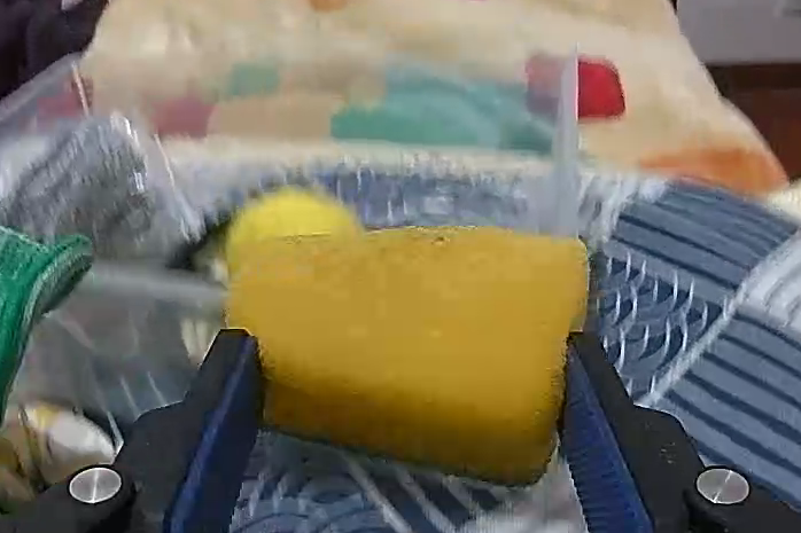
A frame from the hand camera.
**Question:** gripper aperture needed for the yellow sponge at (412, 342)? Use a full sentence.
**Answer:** The real width of the yellow sponge at (412, 342) is roughly 0.039 metres.

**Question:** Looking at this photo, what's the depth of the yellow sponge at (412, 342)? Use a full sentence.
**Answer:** As far as I can tell, the yellow sponge at (412, 342) is 0.107 metres from the camera.

